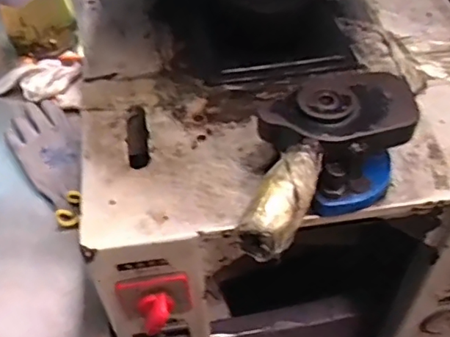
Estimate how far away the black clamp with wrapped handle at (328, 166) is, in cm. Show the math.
Edge pixels: (240, 219), (419, 116)
Real size ≈ 15.6 cm
Size in pixels = √((419 − 240)² + (219 − 116)²) = 207 px
Focal length ≈ 550 px
Depth = focal length × real size ÷ size in pixels = 550 × 15.6 ÷ 207 = 41.4 cm
